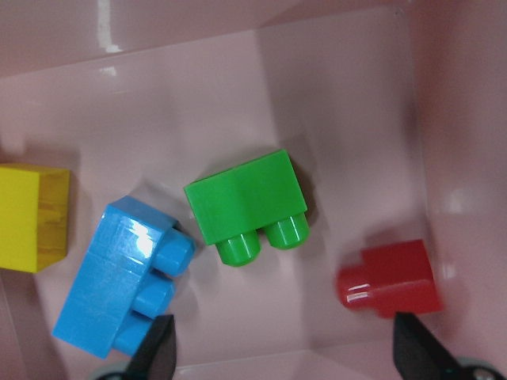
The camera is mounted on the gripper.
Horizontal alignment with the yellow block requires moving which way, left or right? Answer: left
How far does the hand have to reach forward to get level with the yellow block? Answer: The yellow block: 0.066 meters.
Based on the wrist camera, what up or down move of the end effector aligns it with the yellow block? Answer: Target offset 0.049 meters up.
